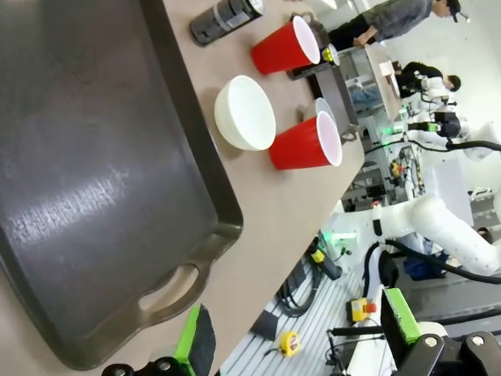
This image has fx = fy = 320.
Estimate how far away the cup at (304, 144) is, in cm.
55.5
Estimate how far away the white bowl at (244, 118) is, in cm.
44.4
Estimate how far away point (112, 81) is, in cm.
29.6
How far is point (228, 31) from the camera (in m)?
0.434
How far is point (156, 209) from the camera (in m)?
0.323
